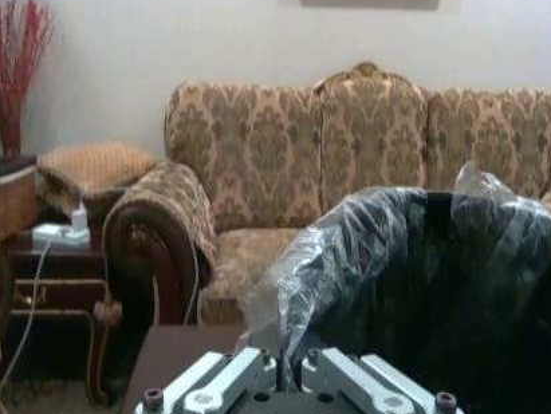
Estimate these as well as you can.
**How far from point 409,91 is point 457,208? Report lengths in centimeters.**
~197.8 centimeters

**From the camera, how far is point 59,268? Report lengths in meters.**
~1.526 meters

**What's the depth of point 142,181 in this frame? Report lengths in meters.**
~1.643 meters

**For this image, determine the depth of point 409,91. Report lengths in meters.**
~2.109 meters

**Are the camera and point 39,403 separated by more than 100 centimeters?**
yes

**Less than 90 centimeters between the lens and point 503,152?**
no

